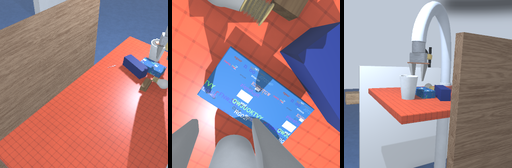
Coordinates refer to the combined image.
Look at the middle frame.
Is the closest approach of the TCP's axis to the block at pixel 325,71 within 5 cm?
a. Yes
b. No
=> b
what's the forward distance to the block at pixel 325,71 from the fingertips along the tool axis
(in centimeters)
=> 2.2 cm
